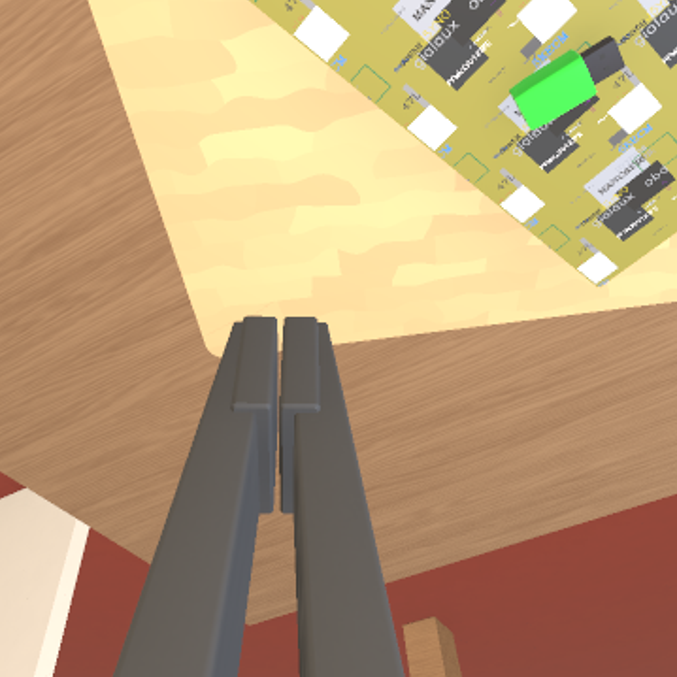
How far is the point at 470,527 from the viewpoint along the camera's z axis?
498mm

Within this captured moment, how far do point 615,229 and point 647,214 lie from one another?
0.014 metres

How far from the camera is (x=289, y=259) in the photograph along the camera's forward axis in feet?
0.996

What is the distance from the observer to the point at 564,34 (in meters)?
0.212

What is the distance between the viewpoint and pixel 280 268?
1.008ft

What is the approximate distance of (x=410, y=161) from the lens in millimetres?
271

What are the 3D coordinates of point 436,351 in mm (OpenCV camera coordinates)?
(55, 6, 358)

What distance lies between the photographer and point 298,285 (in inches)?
12.43

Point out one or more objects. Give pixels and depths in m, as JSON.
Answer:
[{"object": "plug", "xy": [564, 82], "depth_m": 0.214}]

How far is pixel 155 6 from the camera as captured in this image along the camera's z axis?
0.217 m

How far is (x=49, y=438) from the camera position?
38.7 cm

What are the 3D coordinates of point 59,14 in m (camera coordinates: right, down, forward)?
(-0.103, -0.120, 0.217)
